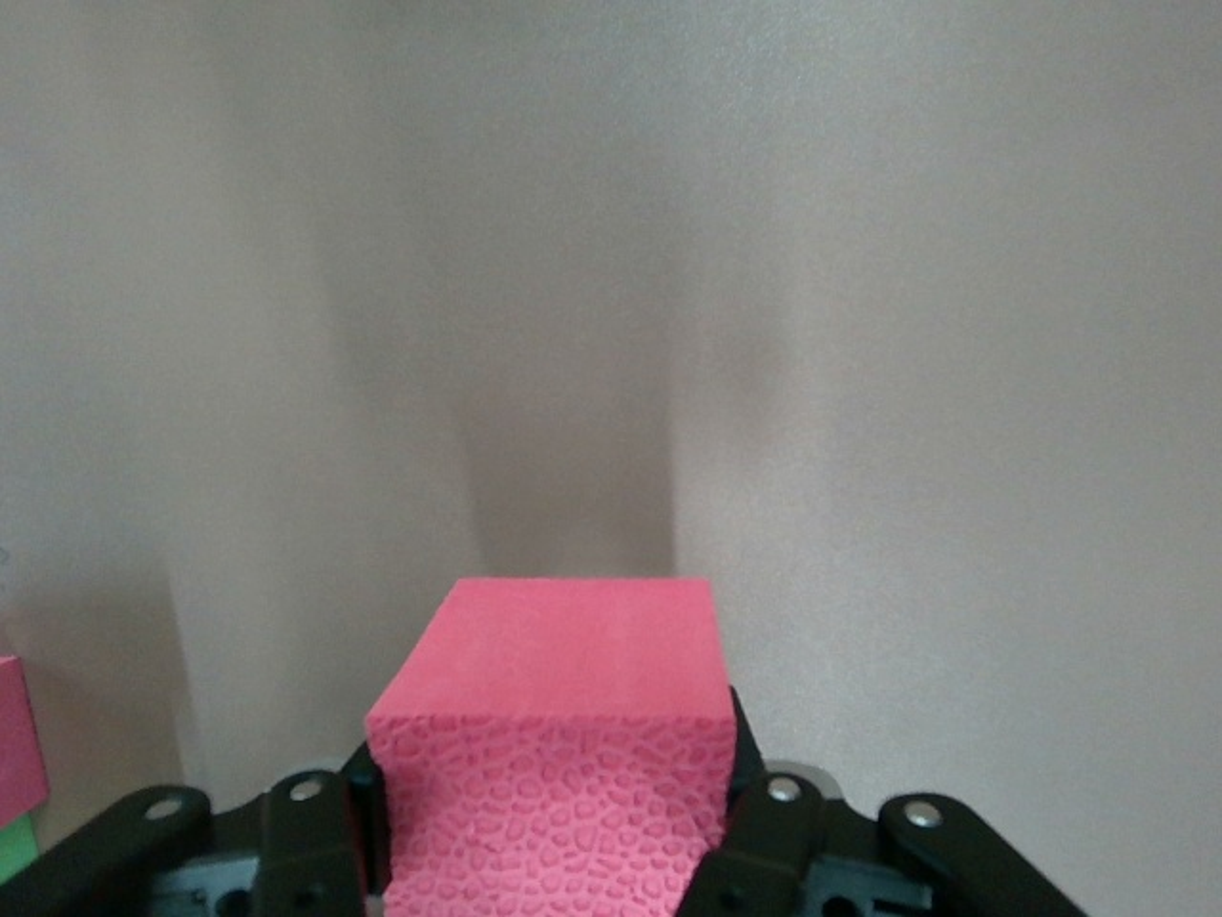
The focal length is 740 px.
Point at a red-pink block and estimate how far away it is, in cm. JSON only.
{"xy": [554, 726], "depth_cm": 11.7}
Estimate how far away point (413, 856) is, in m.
0.123
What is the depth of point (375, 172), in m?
0.238
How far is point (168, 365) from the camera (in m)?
0.257
